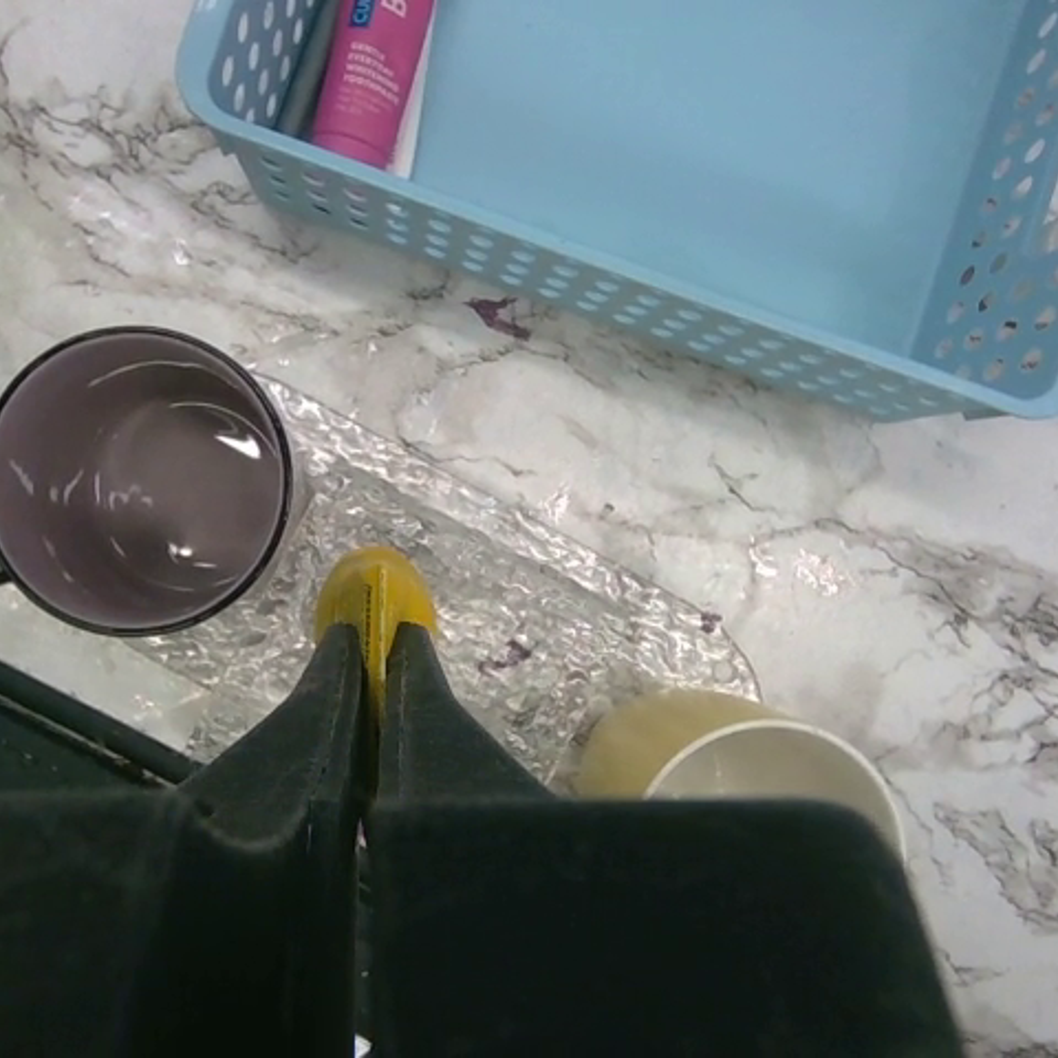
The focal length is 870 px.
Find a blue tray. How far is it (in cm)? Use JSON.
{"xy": [790, 188], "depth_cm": 34.4}
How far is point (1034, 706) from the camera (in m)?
0.350
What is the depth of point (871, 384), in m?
0.294
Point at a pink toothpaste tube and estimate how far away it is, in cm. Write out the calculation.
Position in the image: (378, 45)
Opposite edges: (329, 65), (410, 85)
Apparent span = sqrt((410 - 329)^2 + (85 - 65)^2) = 83 px
Real span: about 3.0 cm
Distance from the camera = focal length * real span / apparent span = 870 * 3.0 / 83 = 31.4 cm
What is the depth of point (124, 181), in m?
0.335
